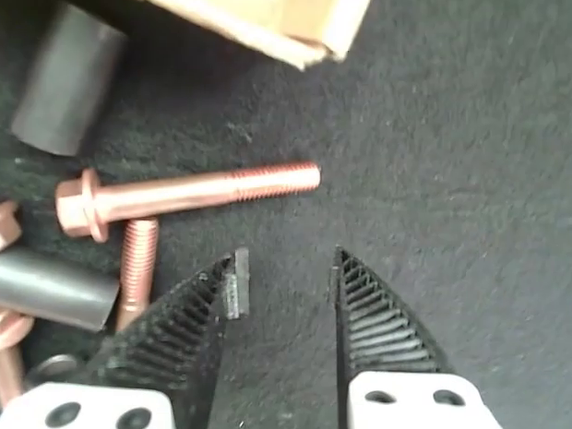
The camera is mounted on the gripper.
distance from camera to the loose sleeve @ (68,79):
10.2 centimeters
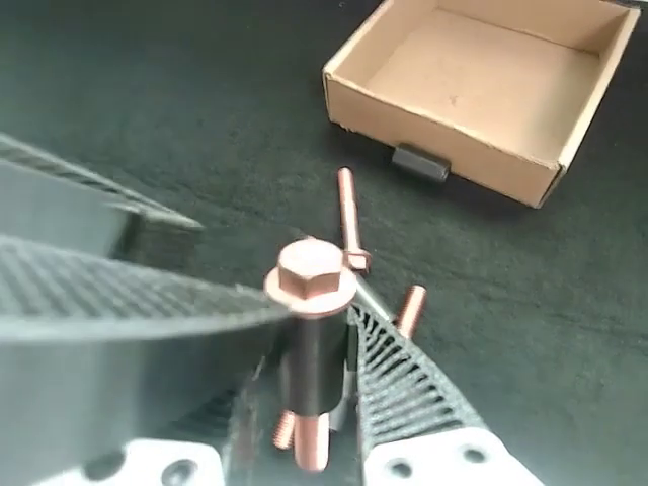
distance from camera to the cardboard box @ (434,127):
27.6 centimeters
